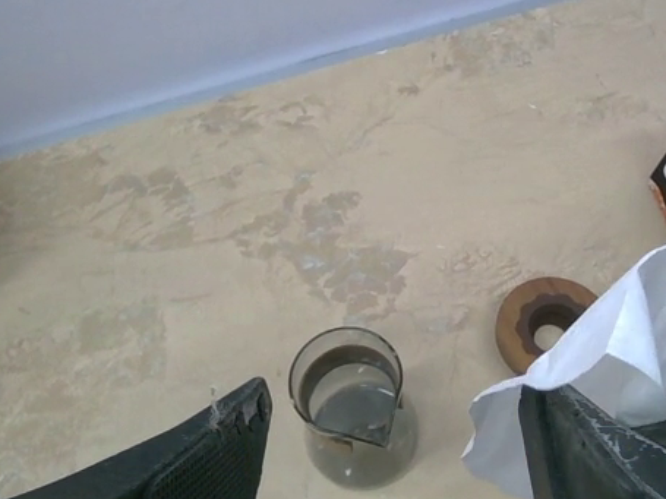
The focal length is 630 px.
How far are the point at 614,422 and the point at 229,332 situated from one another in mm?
485

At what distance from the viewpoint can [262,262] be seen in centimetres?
60.2

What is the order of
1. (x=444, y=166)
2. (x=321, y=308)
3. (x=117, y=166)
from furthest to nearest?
(x=117, y=166) > (x=444, y=166) > (x=321, y=308)

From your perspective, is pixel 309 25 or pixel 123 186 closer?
pixel 123 186

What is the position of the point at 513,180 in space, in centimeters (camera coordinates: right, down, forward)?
(18.2, -7.0, 61.9)

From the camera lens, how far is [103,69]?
693 millimetres

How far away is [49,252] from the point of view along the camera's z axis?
63.7cm

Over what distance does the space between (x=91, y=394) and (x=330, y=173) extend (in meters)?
0.29

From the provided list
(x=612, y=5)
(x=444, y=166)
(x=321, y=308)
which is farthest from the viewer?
(x=612, y=5)

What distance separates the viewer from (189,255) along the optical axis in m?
0.62

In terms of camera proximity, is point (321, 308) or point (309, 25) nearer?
point (321, 308)

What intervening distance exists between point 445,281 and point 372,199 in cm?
11.6

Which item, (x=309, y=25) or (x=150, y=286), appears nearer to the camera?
(x=150, y=286)

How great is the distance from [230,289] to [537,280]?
275 mm

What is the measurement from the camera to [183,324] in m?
0.58

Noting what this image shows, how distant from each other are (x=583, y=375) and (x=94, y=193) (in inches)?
24.67

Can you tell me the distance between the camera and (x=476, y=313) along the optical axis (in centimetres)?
54.7

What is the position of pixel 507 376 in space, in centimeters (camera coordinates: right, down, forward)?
(14.7, 10.8, 51.3)

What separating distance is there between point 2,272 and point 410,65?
46.0 centimetres

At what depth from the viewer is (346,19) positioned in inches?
28.75

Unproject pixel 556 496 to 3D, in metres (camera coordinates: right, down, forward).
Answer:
(0.044, 0.049, 0.118)

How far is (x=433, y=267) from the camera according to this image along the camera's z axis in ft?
1.90

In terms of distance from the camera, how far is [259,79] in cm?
73.1
